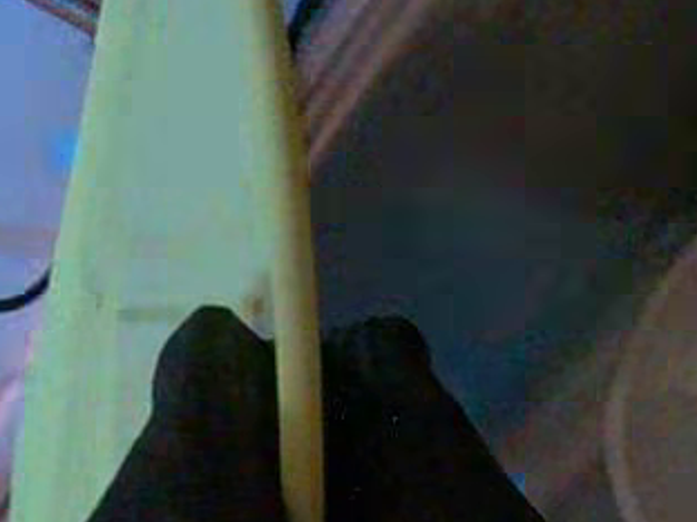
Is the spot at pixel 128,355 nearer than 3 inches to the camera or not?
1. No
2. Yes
1
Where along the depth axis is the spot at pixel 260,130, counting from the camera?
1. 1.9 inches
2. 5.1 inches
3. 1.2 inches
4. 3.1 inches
4
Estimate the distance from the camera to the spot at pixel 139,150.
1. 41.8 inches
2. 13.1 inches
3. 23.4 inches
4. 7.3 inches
4
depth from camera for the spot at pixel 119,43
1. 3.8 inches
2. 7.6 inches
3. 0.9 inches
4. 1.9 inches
2
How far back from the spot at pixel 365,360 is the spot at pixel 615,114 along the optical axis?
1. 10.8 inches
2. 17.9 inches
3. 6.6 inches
1
